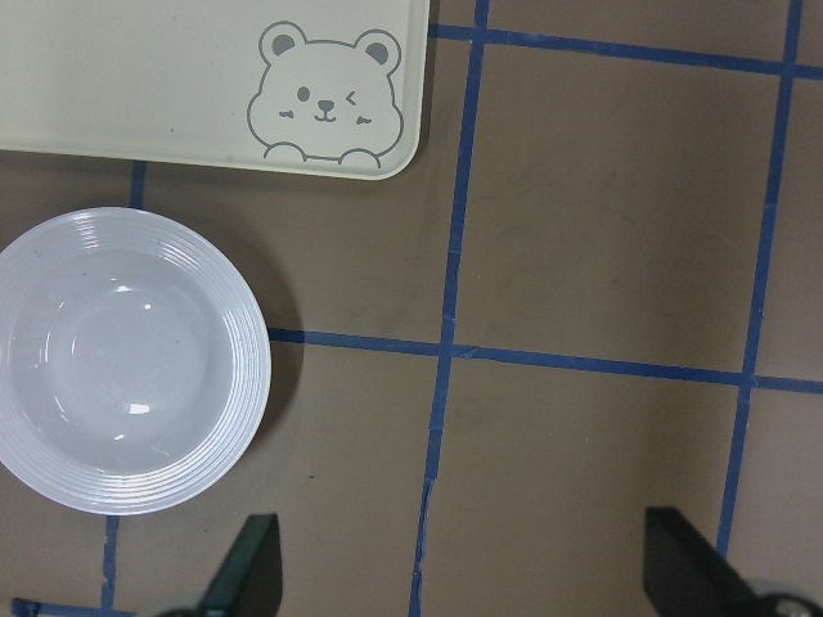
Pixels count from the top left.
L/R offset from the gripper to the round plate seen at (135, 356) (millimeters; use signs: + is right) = -225
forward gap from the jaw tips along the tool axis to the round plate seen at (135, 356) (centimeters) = 30
